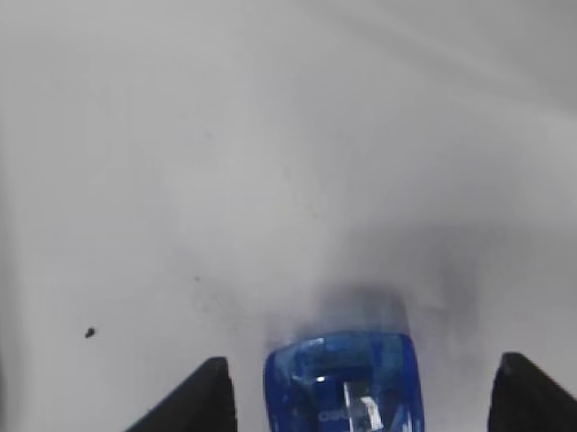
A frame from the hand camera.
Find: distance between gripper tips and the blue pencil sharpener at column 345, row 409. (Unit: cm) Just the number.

1.2

